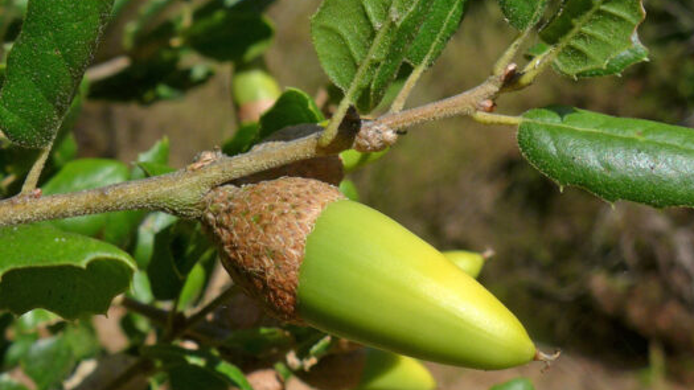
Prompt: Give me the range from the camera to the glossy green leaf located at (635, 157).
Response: The glossy green leaf located at (635, 157) sits about 111 millimetres away.

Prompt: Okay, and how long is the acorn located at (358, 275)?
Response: Approximately 34 millimetres.

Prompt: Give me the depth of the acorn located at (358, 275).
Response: Estimated at 102 millimetres.

